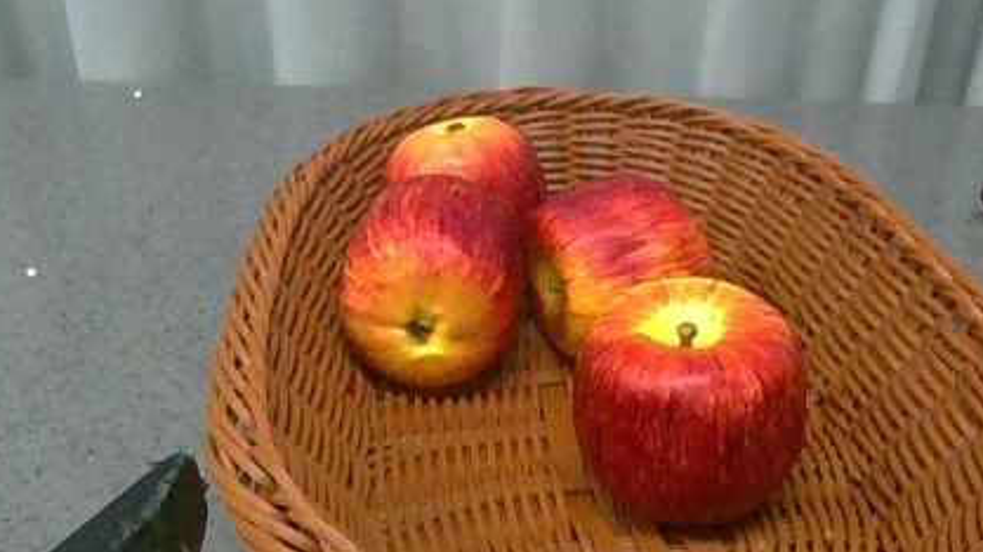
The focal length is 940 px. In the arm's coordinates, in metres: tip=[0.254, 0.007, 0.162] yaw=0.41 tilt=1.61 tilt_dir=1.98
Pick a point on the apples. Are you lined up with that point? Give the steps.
Apples: pixel (691, 399)
Where the gripper would land if lowered straight down: below the picture
Error right in the picture ≈ 0.043 m
Error up in the picture ≈ 0.121 m
Picture right, in the arm's axes = (cos(yaw), sin(yaw)) = (cos(0.41), sin(0.41)) = (0.917, 0.399)
Picture up, in the arm's axes = (-sin(yaw), cos(yaw)) = (-0.399, 0.917)
Move = error right * picture right + error up * picture up = 0.043 * (0.917, 0.399) + 0.121 * (-0.399, 0.917) = (-0.009, 0.128) m
Goal = tip + move = (0.254, 0.007) + (-0.009, 0.128) = (0.245, 0.135) m
Length of the move = sqrt((-0.009)^2 + 0.128^2) = 0.128 m
Lined up (within 0.02 m)? 0.128 >= 0.02, so no
